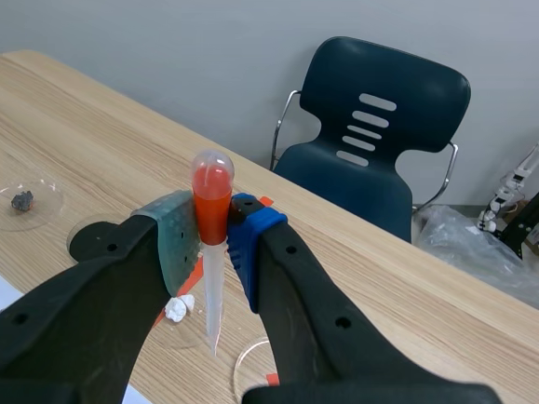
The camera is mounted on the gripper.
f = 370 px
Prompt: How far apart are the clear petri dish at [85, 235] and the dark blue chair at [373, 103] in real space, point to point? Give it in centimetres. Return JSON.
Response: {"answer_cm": 90}

